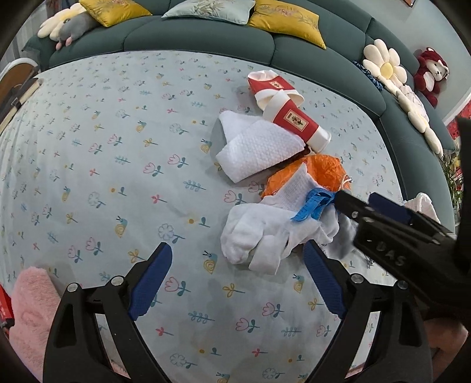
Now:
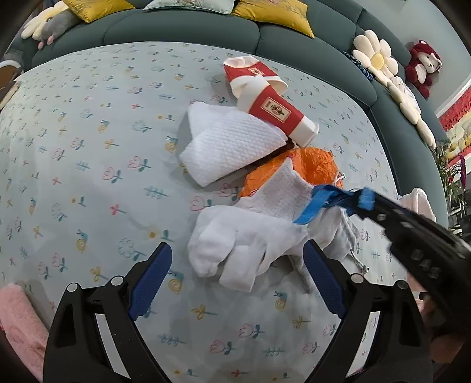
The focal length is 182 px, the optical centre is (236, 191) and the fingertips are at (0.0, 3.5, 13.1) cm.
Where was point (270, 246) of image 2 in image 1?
[292, 234]
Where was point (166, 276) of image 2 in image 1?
[201, 258]
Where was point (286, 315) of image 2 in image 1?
[303, 296]
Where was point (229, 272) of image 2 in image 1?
[258, 256]
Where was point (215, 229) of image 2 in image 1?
[246, 222]
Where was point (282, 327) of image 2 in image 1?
[299, 307]
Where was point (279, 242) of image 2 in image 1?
[298, 231]
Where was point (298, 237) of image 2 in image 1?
[313, 227]
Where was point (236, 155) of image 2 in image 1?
[264, 157]
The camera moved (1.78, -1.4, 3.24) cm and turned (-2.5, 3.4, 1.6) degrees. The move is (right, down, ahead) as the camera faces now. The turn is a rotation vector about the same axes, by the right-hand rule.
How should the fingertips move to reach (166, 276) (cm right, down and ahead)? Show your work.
In image 1: (201, 258)
Lens distortion: too large to triangulate
Depth ~ 13.2 cm
Right of the camera ~ -5.8 cm
Down from the camera ~ 7.1 cm
Offset = (right, down, depth) - fingertips = (-5.8, 7.1, 13.2) - (0.0, 3.5, 13.1) = (-5.8, 3.6, 0.1) cm
Between the fingers? no
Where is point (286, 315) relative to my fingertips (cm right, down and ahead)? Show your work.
In image 1: (303, 296)
Lens distortion: too large to triangulate
Depth ~ 14.2 cm
Right of the camera ~ 4.9 cm
Down from the camera ~ 12.0 cm
Offset = (right, down, depth) - fingertips = (4.9, 12.0, 14.2) - (0.0, 3.5, 13.1) = (4.9, 8.5, 1.1) cm
Between the fingers? no
